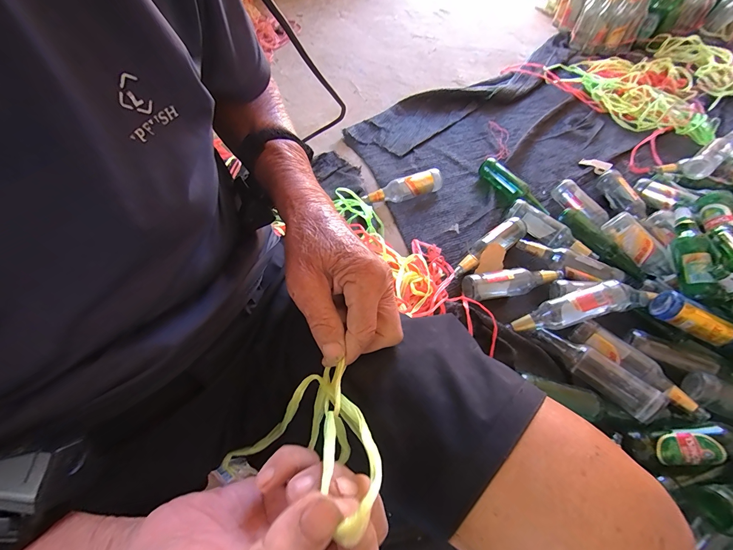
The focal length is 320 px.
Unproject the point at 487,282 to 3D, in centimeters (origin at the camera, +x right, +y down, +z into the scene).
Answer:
(30.5, 1.8, 81.6)

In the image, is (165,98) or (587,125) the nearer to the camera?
(165,98)

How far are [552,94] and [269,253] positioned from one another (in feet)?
4.919

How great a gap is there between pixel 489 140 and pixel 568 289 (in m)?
0.674

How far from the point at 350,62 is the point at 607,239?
1300 millimetres

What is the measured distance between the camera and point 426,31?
168.8 centimetres

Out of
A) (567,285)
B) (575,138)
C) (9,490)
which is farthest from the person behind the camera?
(575,138)

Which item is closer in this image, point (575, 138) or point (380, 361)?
point (380, 361)

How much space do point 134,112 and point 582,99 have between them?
1623 mm

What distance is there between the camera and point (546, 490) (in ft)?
0.622

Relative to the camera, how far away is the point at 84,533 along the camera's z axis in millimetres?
176

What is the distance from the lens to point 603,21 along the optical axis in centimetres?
144.7

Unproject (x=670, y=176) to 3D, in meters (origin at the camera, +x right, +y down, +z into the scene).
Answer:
(1.000, -0.323, 1.063)

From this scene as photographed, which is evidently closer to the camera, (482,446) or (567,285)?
(482,446)

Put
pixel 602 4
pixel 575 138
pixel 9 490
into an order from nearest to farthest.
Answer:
pixel 9 490
pixel 575 138
pixel 602 4

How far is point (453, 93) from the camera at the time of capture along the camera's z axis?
1.336 m

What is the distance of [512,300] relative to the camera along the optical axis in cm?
85.1

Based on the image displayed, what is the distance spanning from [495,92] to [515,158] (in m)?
0.353

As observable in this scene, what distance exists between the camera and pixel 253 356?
30.4 cm

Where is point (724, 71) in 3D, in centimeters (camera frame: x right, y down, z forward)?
(150.6, -85.3, 135.7)

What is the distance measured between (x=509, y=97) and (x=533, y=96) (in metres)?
0.120

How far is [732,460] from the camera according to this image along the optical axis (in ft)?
1.920

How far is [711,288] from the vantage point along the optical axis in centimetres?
70.5
